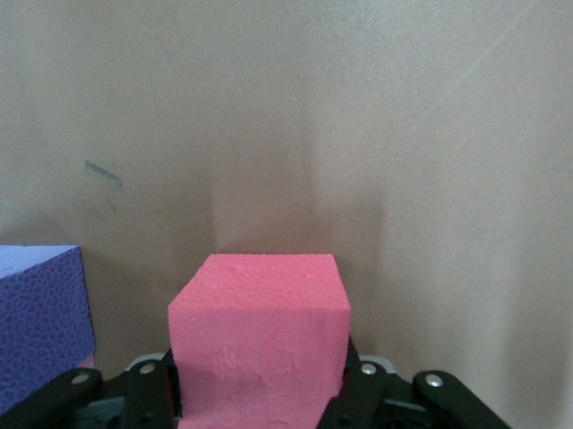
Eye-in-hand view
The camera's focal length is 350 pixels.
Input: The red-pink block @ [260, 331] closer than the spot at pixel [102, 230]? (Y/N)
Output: Y
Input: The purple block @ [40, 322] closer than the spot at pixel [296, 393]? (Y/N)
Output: N
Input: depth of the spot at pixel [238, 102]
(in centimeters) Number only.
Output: 15.4
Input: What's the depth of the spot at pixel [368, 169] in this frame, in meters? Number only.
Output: 0.157
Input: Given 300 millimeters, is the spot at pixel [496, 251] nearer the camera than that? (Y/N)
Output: Y
